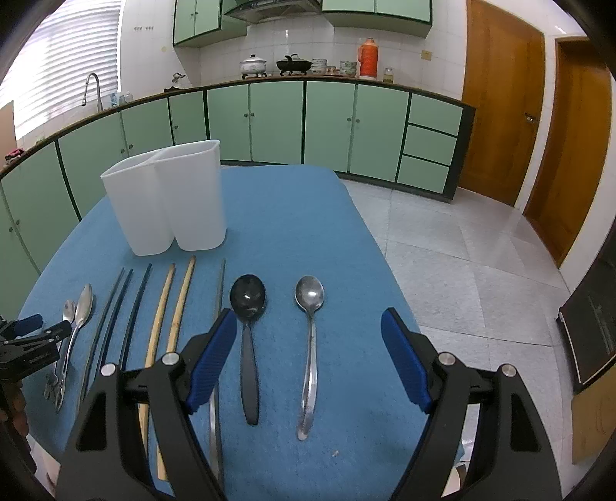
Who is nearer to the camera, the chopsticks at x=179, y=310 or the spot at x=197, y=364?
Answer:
spot at x=197, y=364
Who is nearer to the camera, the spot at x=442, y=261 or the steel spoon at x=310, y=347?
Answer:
steel spoon at x=310, y=347
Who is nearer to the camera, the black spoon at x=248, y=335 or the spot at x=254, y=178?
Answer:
black spoon at x=248, y=335
